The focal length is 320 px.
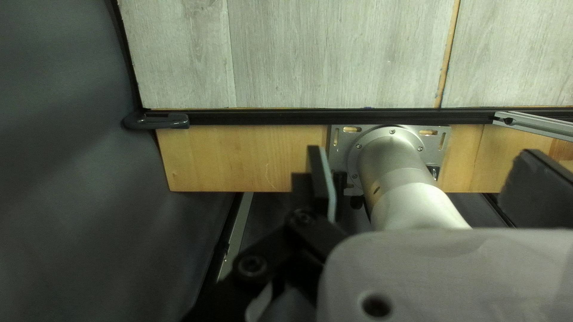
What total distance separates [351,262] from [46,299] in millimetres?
379

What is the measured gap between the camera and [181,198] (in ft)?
1.990

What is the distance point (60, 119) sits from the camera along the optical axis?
371 millimetres

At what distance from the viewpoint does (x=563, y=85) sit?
46.0 cm

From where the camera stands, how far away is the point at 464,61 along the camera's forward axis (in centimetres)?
45.2

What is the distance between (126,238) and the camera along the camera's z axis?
450 millimetres

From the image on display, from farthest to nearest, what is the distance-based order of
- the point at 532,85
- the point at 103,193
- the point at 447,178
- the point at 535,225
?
the point at 447,178 → the point at 532,85 → the point at 103,193 → the point at 535,225

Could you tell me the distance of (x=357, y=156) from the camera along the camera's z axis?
0.519 meters

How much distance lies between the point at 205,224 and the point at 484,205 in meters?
0.612

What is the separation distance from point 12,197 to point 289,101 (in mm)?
350

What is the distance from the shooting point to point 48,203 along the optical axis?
13.57 inches

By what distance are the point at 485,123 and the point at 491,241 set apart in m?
0.470

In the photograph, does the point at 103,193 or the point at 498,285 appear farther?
the point at 103,193

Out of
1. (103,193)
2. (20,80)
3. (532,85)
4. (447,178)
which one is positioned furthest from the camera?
(447,178)

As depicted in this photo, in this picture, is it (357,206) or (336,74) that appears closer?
(336,74)

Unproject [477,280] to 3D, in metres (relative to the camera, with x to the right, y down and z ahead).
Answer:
(0.042, 0.026, 0.069)

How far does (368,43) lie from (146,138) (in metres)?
0.373

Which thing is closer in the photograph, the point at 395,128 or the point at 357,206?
the point at 395,128

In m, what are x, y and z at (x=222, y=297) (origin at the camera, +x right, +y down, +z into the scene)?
(-0.017, 0.038, 0.090)

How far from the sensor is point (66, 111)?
379 millimetres

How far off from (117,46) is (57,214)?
25.6 centimetres

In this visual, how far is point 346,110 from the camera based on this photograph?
48.8cm

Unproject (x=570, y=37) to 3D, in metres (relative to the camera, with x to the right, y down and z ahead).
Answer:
(0.386, -0.167, 0.431)
